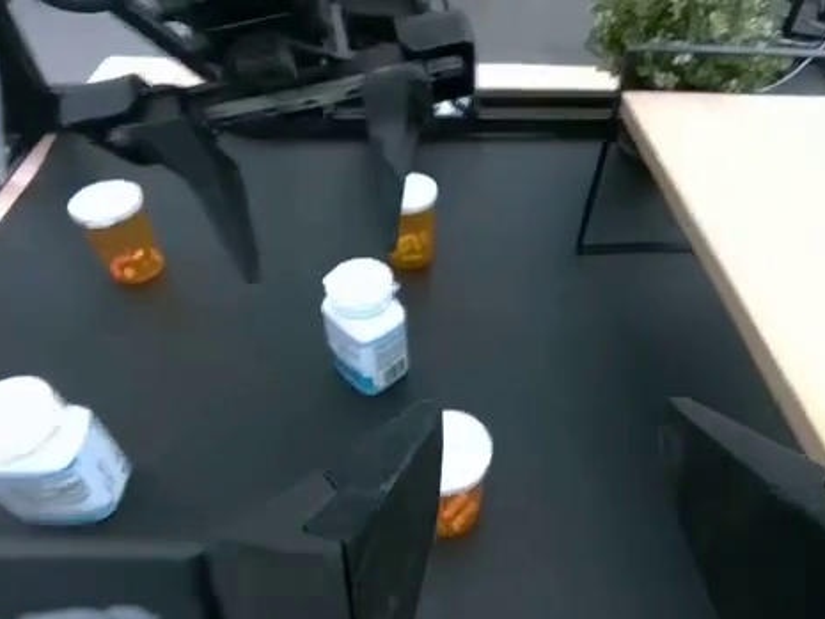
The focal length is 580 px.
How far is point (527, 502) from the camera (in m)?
0.347
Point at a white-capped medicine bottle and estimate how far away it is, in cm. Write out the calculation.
Pixel: (45, 462)
Opposite edges: (0, 504), (79, 406)
Size in the image = sqrt((79 - 0)^2 + (504 - 406)^2) = 126 px
True size ≈ 6.2 cm
Depth = focal length * true size / size in the image = 580 * 6.2 / 126 = 28.5 cm
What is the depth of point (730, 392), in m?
0.415
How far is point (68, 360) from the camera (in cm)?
39.2
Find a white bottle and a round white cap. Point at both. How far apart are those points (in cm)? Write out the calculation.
White bottle: at (364, 316), depth ≈ 35.0 cm
Round white cap: at (467, 444), depth ≈ 29.5 cm
Difference in the image plane ≈ 9.3 cm
Depth difference = 35.0 - 29.5 = 5.5 cm
Straight-line distance = sqrt(difference in the image plane^2 + depth difference^2) = sqrt(9.3^2 + 5.5^2) = 10.8 cm
